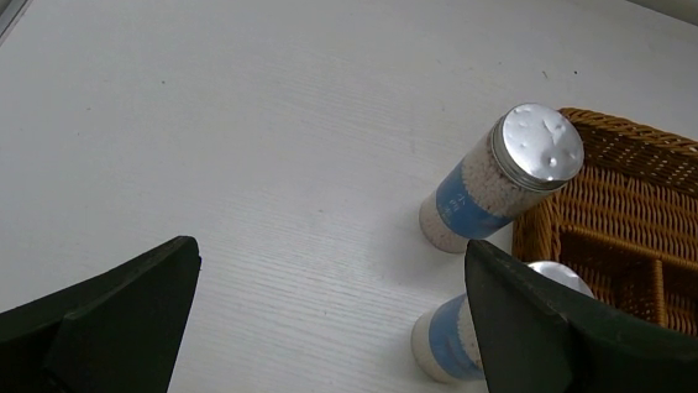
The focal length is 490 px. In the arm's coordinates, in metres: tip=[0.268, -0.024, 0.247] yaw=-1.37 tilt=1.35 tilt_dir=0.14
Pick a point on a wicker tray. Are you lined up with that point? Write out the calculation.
Wicker tray: pixel (650, 224)
Spot straight below the gripper: (263, 355)
Gap right in the picture ≈ 0.364 m
Gap up in the picture ≈ 0.131 m
Picture right, in the arm's axes = (cos(yaw), sin(yaw)) = (cos(-1.37), sin(-1.37)) = (0.199, -0.980)
Picture up, in the arm's axes = (-sin(yaw), cos(yaw)) = (0.980, 0.199)
Move = gap right × picture right + gap up × picture up = 0.364 × (0.199, -0.980) + 0.131 × (0.980, 0.199) = (0.201, -0.331) m
Target = tip + move = (0.268, -0.024) + (0.201, -0.331) = (0.469, -0.355) m
Distance to move = √(0.201² + (-0.331)²) = 0.387 m
Lined up (within 0.02 m)? 0.387 ≥ 0.02, so no
